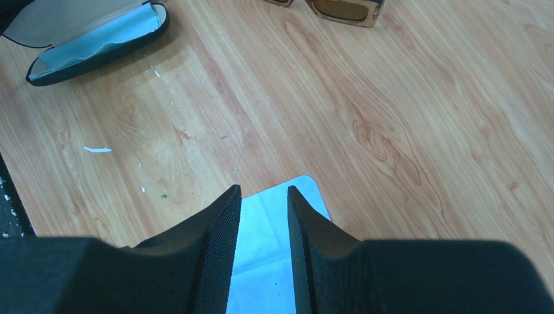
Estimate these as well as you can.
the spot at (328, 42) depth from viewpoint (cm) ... 28
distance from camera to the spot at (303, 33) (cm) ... 28
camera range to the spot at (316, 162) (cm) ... 27
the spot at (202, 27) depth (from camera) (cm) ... 30
